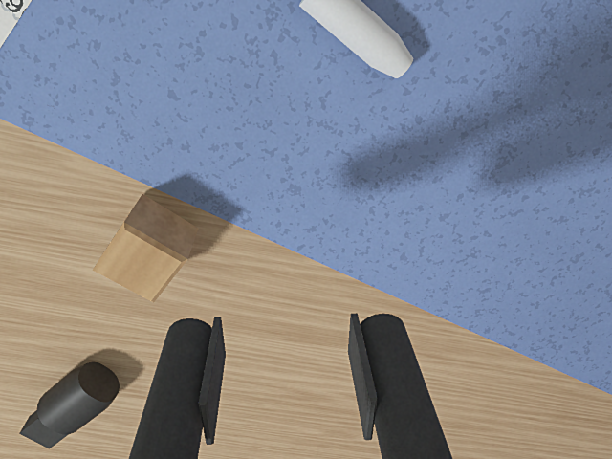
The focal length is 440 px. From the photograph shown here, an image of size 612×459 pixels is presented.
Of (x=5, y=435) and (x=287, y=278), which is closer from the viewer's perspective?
(x=287, y=278)

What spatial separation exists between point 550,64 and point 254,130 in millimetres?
82

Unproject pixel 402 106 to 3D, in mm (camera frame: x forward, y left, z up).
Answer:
(124, -27, 34)

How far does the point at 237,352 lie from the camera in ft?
0.557

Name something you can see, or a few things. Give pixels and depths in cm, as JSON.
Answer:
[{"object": "plug", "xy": [362, 33], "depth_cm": 10.5}, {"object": "block", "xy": [147, 250], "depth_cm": 12.1}]

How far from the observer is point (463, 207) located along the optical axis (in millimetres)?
141

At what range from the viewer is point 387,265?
15.1cm

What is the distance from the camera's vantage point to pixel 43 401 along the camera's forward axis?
0.535 ft

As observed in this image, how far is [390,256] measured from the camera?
0.490 ft

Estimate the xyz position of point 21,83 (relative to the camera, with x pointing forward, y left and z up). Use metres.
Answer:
(0.115, 0.077, 0.040)

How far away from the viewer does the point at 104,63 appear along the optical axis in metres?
0.114

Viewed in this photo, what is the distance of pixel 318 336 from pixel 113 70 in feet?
0.372

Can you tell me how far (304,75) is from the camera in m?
0.118

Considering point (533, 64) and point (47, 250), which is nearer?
point (533, 64)

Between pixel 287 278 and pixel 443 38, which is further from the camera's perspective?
pixel 287 278

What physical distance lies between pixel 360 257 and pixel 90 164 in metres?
0.090

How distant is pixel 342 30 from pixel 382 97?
2.4cm

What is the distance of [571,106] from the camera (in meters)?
0.126
